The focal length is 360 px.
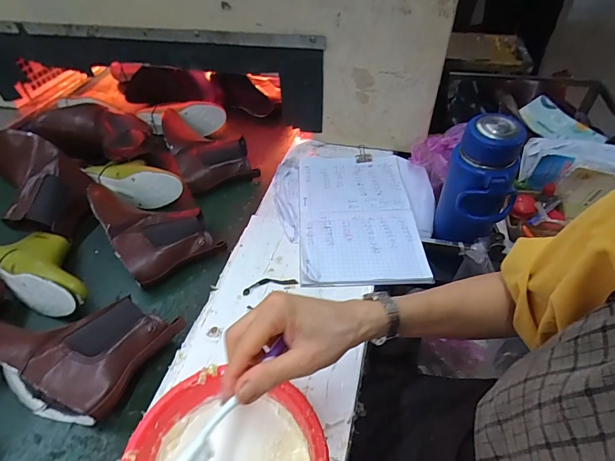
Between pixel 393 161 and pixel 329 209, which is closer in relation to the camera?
pixel 329 209

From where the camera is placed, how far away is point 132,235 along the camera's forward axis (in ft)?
1.94

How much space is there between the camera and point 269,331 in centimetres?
30.1

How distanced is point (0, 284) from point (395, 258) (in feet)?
2.05

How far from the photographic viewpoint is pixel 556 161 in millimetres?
666

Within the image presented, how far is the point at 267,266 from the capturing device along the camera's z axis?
0.59 meters

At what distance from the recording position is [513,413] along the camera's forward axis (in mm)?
253

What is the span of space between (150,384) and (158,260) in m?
0.19

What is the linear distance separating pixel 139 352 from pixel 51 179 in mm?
416

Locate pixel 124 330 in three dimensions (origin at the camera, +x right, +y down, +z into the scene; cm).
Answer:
(-24.1, 13.2, 47.3)

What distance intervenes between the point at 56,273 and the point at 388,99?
2.159 ft

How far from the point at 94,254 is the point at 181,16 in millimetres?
519

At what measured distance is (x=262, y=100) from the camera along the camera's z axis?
929 mm

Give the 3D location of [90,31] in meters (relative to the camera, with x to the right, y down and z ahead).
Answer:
(-0.469, -0.430, 0.775)

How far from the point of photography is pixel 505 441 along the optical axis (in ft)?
0.87

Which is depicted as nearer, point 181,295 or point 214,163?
point 181,295

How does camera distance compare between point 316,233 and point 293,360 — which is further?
point 316,233

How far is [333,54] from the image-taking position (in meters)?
0.69

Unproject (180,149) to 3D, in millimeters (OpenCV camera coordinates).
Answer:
(-275, -176, 777)

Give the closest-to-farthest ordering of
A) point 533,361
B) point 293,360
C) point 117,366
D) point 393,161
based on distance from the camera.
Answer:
point 533,361 → point 293,360 → point 117,366 → point 393,161

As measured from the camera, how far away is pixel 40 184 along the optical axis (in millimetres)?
663

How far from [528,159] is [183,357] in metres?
0.72

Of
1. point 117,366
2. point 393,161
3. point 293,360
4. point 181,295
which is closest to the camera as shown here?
point 293,360
